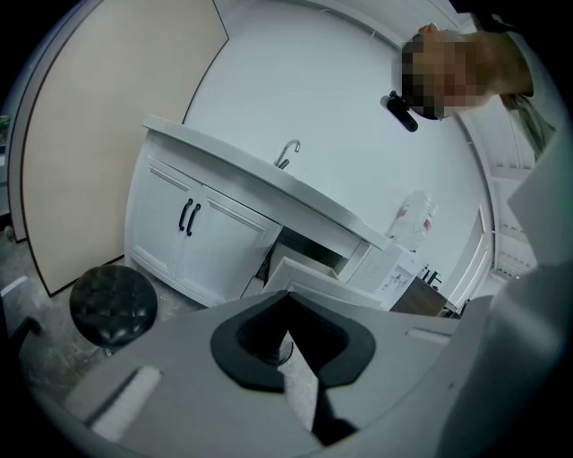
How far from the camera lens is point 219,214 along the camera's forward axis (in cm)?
40.8

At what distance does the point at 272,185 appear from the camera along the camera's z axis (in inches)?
14.85

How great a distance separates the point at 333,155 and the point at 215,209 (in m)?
0.784

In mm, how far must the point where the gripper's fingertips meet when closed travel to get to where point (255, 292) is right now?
453

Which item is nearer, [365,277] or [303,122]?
[303,122]

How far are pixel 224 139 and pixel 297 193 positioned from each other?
749 mm

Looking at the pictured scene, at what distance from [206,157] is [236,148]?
119 mm

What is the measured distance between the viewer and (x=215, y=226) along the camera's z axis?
1.371 ft

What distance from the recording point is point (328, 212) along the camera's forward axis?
382 mm

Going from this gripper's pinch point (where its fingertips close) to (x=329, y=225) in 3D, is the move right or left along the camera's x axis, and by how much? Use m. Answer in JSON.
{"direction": "right", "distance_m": 0.131}

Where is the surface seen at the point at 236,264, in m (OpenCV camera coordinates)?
(-0.181, 0.131, 0.458)

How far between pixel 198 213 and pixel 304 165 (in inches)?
26.45

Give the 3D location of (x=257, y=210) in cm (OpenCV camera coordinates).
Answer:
(-9.3, -5.4, 41.3)

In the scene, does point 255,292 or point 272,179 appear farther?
point 255,292

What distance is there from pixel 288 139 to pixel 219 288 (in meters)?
0.895

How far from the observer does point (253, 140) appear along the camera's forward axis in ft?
2.466

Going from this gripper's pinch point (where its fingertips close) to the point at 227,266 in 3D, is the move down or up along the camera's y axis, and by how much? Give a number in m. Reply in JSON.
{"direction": "down", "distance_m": 0.087}

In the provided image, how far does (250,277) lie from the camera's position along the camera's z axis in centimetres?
47.6

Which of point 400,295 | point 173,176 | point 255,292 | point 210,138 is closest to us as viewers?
point 210,138

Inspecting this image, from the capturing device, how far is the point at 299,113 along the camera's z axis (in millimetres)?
714

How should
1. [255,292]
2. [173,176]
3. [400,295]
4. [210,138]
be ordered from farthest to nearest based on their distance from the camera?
[400,295] → [255,292] → [173,176] → [210,138]

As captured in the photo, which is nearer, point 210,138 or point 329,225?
point 210,138

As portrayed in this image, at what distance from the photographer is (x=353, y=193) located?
2.854ft

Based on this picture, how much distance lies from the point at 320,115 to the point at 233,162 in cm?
77.3

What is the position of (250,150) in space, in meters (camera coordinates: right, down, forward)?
(-0.233, -0.486, 0.767)

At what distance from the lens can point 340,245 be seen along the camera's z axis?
46.4 cm

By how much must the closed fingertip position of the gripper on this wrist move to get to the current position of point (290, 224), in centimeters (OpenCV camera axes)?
(0.2, -6.2, 32.2)
